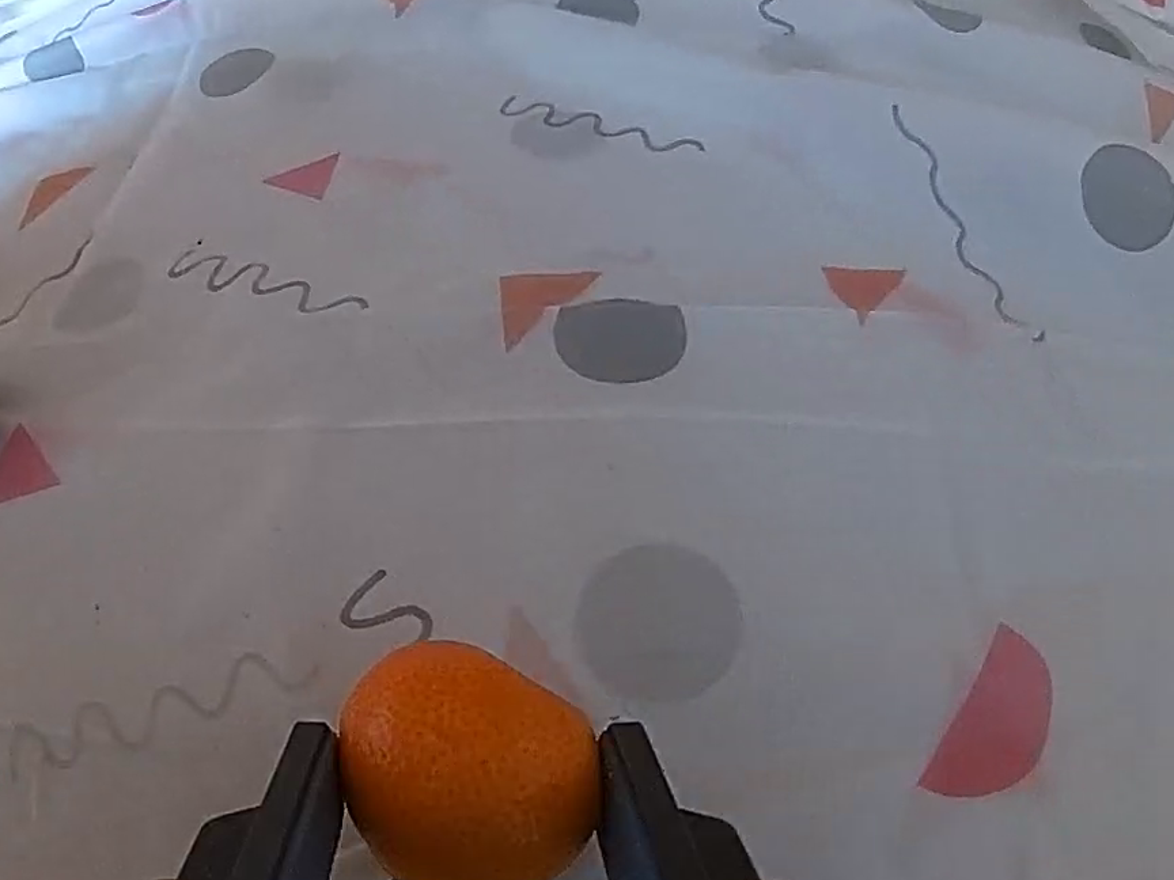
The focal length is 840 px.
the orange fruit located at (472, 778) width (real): 3.9 centimetres
